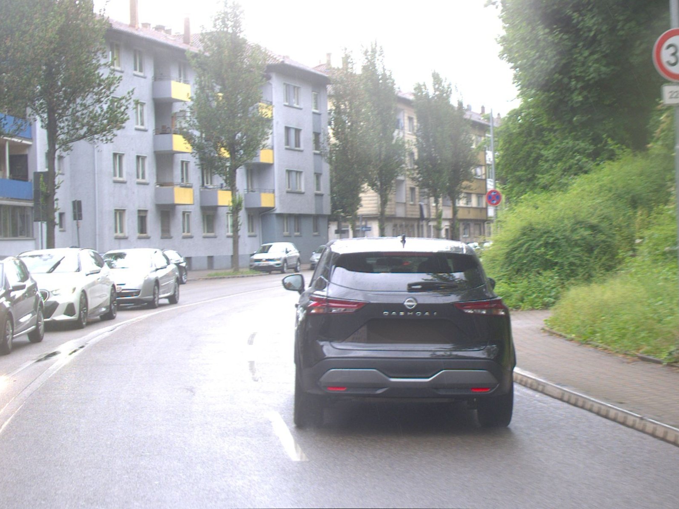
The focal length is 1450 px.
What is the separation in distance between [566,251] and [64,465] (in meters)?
20.4

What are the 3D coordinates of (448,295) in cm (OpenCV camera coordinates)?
(83, 31, 1102)

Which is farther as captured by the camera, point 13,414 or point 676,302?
point 676,302

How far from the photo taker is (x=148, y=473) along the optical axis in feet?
33.0

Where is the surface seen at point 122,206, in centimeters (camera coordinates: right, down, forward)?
(-1038, -228, 6965)

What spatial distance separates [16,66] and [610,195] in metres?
16.9

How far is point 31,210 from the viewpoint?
6361 centimetres

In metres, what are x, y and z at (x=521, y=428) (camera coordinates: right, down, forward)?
(1.42, 1.35, 11.33)

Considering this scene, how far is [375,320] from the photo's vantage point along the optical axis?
11.0m

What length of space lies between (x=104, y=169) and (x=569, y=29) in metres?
32.1

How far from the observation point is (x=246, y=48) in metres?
70.0

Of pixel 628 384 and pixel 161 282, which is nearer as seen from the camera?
pixel 628 384

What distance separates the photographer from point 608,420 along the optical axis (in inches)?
514

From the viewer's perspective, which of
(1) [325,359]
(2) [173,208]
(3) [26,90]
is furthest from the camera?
(2) [173,208]

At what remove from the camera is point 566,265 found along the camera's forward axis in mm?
29543

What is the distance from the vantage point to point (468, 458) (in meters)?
10.8

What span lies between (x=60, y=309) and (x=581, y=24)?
2185cm

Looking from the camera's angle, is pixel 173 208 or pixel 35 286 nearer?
pixel 35 286

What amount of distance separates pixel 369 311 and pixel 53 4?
38.0m

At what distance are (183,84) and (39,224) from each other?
1497cm

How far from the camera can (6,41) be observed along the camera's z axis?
134 feet

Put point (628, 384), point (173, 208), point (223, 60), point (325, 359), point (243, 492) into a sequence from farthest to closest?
point (173, 208), point (223, 60), point (628, 384), point (325, 359), point (243, 492)

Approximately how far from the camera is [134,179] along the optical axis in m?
71.4
